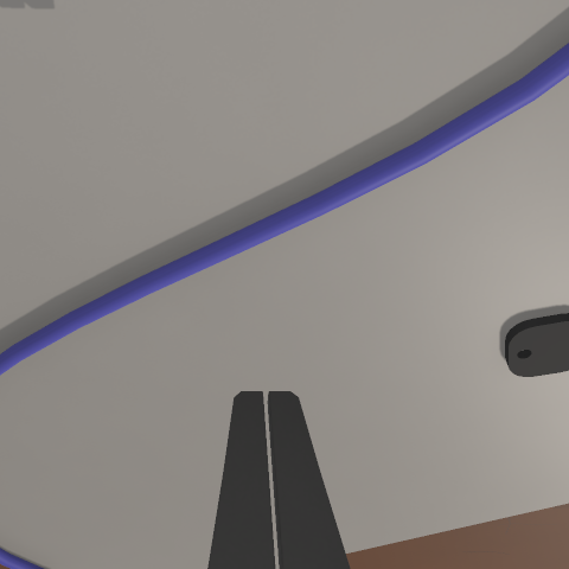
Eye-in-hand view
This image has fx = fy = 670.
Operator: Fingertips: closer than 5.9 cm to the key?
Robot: Nope.
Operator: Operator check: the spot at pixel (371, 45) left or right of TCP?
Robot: Right.
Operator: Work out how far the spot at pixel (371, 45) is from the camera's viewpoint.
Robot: 13.9 cm.
